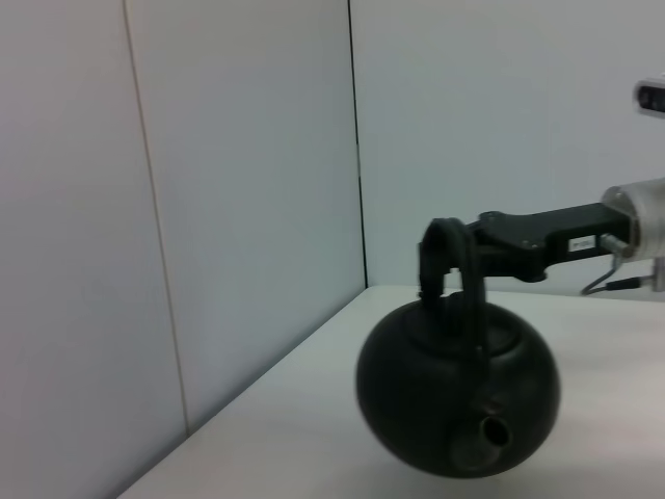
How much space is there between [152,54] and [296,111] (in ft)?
0.745

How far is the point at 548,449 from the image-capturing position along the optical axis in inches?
19.19

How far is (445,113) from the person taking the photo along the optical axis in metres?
0.786

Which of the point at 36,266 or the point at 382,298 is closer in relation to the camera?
the point at 36,266

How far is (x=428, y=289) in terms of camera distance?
16.36 inches

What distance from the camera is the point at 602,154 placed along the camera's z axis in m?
0.732

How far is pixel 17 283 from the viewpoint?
0.399 m

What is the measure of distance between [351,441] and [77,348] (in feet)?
0.747

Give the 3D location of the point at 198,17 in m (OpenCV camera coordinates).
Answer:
(-0.107, -0.198, 0.538)

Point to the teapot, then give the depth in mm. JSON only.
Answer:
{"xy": [457, 390], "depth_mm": 366}

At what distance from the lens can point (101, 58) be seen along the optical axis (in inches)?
17.56

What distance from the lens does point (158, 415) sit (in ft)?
1.721

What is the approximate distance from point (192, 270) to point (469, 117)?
409 millimetres

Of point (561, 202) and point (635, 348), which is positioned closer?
point (635, 348)

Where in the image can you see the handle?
(442, 234)

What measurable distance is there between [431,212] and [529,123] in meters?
0.165

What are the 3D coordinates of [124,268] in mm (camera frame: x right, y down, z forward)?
(-151, 13, 478)

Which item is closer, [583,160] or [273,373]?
[273,373]

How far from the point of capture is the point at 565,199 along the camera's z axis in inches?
30.03
